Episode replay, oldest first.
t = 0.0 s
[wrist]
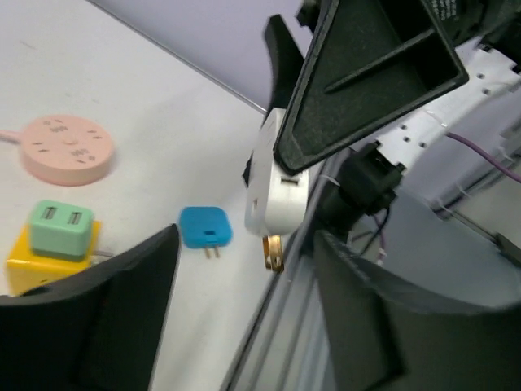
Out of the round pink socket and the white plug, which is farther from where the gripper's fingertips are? The round pink socket.
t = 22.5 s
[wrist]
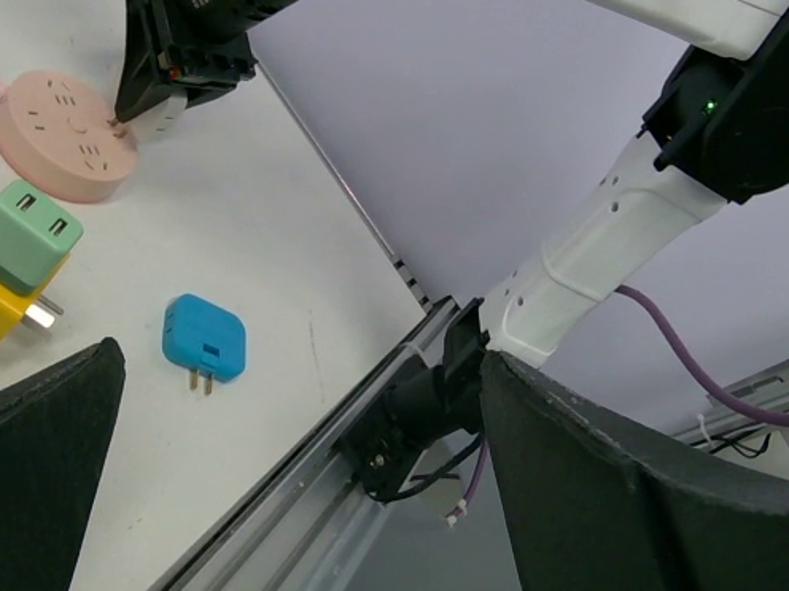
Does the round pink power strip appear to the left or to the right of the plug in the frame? Left.
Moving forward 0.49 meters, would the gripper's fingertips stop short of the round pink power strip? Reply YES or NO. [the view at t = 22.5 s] NO.
